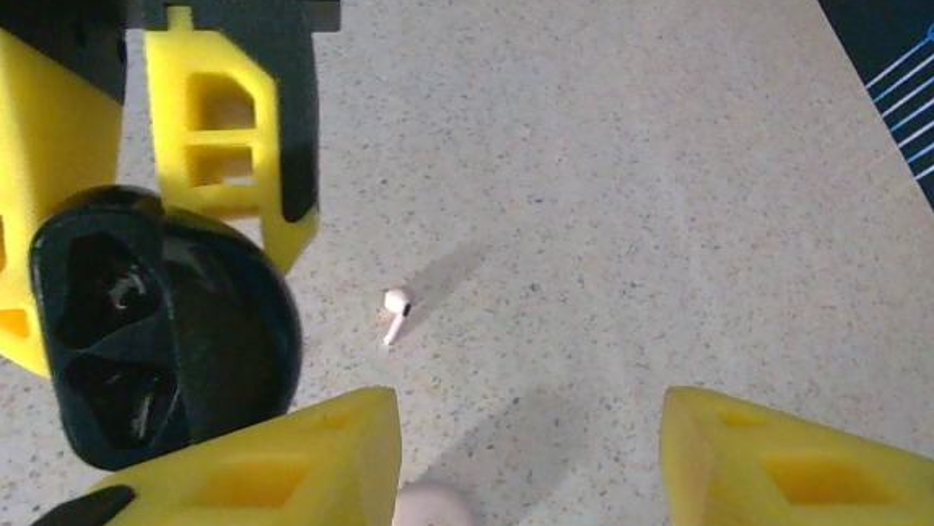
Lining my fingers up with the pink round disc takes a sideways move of 0.043 m left.
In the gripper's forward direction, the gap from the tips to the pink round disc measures 0.126 m.
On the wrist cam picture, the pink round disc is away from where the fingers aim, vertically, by 0.201 m down.
